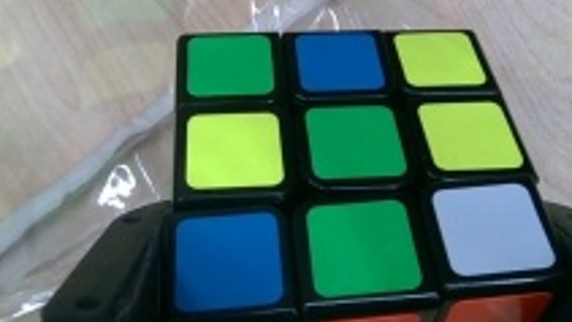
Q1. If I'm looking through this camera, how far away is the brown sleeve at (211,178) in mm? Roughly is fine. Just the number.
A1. Brown sleeve not visible

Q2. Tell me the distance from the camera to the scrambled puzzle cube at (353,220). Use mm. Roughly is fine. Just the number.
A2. 86

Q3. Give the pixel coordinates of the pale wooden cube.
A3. No pale wooden cube in view

